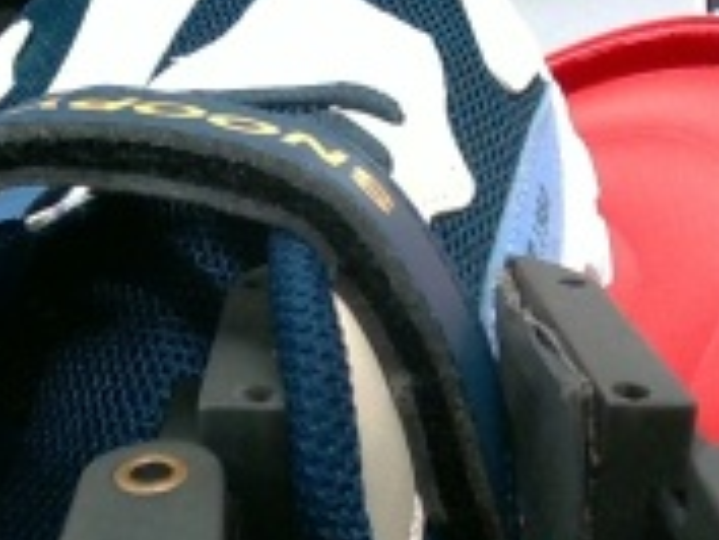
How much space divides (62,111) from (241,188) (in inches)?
0.72

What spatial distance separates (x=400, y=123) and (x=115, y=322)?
49 mm

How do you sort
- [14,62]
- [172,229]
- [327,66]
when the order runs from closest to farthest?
1. [172,229]
2. [327,66]
3. [14,62]

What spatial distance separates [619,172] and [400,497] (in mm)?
174

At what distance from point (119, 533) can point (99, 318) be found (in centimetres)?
5.5

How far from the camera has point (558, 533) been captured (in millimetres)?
83

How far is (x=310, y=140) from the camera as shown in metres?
0.086

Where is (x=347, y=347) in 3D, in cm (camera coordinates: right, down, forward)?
(-0.1, 0.7, 8.5)

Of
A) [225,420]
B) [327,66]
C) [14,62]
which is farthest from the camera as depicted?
[14,62]

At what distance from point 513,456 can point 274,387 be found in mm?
32

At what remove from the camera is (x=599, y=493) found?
0.248 feet

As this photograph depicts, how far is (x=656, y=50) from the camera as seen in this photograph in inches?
9.88

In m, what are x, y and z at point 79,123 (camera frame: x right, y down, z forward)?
(-0.026, -0.014, 0.082)

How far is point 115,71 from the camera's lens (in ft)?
0.636

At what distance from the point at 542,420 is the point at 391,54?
0.081 meters

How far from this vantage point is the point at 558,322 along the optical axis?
0.088 metres

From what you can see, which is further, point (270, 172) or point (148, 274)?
point (148, 274)

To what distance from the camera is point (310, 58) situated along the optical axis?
143mm

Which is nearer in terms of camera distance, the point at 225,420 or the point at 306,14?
the point at 225,420

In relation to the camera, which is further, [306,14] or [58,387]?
[306,14]

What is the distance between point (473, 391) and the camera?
90 mm

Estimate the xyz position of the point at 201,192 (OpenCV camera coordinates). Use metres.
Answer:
(-0.016, -0.008, 0.087)

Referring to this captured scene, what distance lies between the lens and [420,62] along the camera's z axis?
15.0 centimetres
